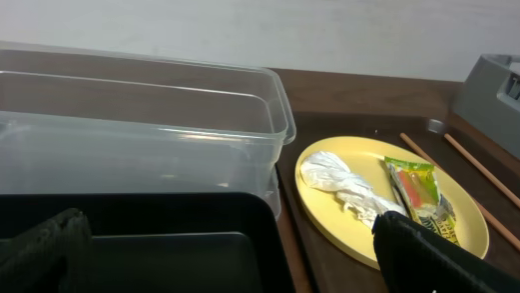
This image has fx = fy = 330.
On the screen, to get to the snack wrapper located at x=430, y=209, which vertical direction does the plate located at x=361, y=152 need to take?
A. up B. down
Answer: B
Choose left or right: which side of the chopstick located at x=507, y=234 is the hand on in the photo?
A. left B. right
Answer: A
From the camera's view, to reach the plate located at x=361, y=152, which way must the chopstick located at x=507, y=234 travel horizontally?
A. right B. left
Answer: B
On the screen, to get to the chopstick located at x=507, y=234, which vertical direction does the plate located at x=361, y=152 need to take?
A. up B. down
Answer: B
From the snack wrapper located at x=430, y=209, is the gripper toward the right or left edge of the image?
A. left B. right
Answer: A
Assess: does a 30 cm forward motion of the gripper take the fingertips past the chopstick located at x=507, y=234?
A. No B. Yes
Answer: B
